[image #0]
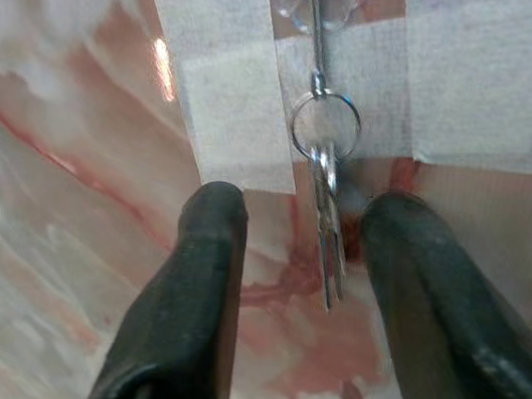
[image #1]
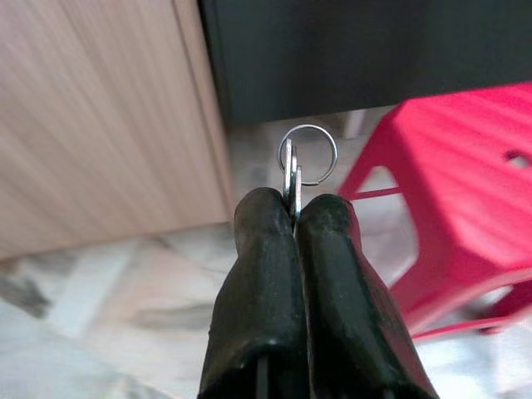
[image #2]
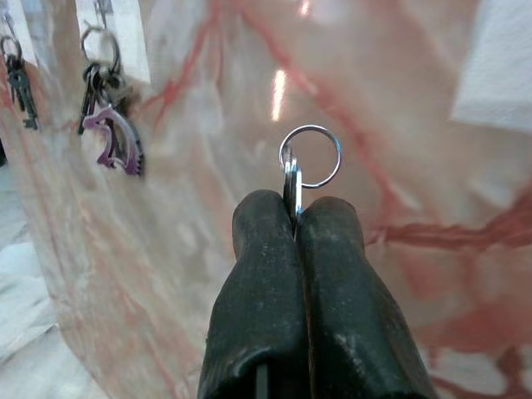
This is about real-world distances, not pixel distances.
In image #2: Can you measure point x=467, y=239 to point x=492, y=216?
1.3 cm

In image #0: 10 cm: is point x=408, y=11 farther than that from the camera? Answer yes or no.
no

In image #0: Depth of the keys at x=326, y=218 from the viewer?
11.4 cm

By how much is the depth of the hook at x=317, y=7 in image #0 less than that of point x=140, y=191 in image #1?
51.5 cm

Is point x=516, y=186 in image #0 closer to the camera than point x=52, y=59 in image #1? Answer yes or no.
yes

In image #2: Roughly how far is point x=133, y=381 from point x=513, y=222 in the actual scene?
52.4 cm

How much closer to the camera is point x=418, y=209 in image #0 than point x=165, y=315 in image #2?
23.6 cm

